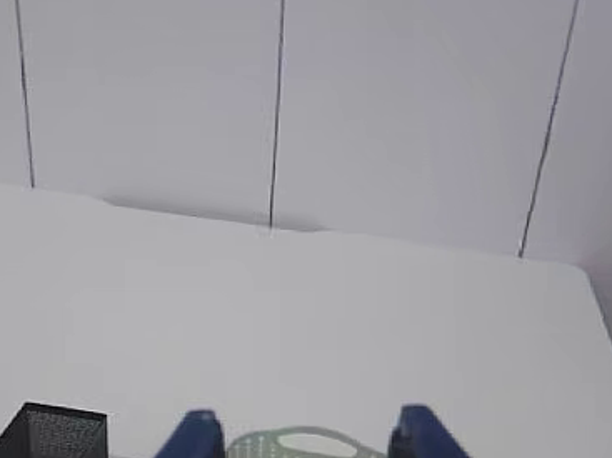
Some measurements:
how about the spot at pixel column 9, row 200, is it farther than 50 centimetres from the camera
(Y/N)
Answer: Y
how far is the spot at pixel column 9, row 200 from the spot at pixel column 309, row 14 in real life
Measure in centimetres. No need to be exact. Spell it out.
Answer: fifty-seven centimetres
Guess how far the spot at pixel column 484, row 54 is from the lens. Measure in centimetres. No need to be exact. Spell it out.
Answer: one hundred twelve centimetres
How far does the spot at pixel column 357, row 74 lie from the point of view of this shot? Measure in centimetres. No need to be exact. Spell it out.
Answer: one hundred seventeen centimetres
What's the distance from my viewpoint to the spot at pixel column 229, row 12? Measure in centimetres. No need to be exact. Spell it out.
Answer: one hundred sixteen centimetres
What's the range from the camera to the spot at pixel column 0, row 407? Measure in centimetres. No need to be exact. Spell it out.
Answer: eighty-five centimetres
